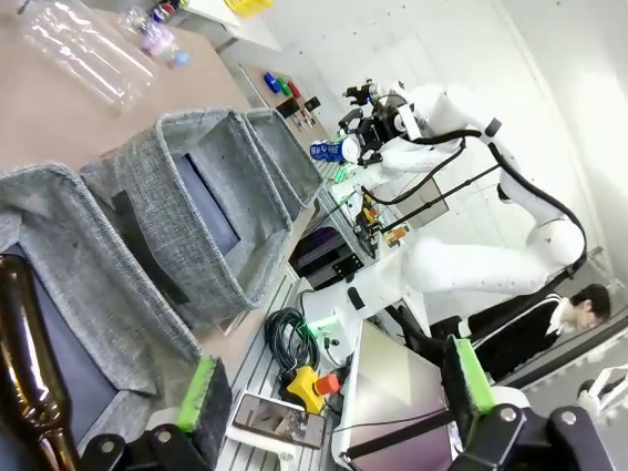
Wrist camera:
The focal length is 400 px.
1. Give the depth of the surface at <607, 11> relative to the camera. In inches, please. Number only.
58.0
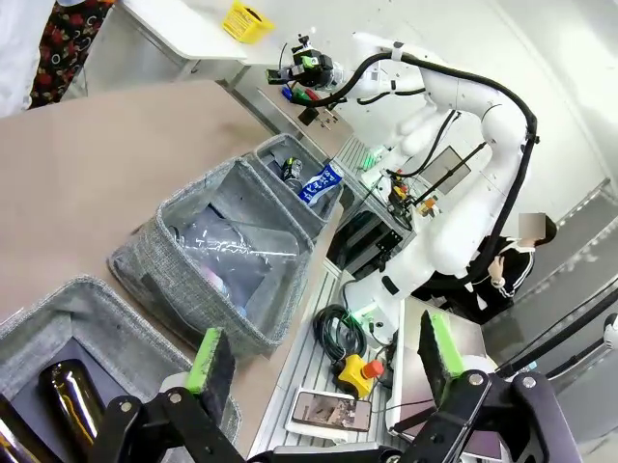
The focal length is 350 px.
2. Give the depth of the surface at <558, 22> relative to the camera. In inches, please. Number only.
68.8
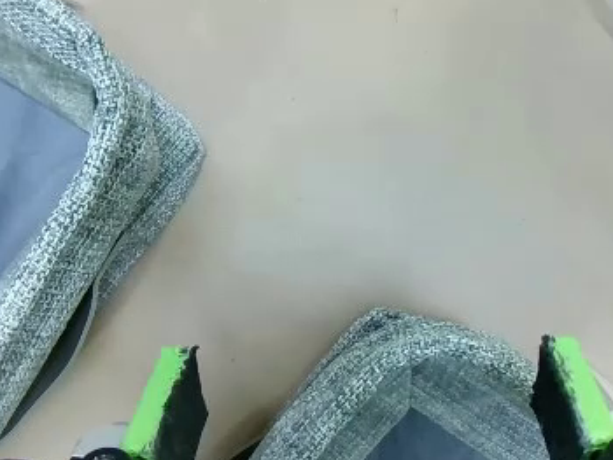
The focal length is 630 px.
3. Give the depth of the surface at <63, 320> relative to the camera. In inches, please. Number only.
7.8
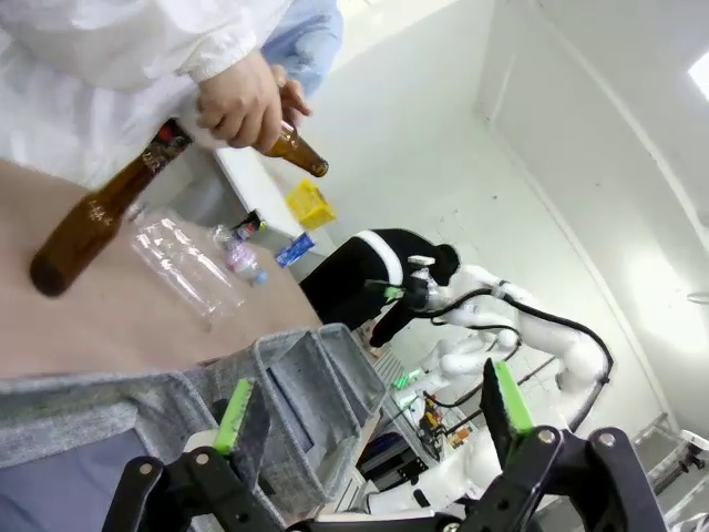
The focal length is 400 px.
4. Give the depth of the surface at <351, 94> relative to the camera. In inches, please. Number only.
81.4
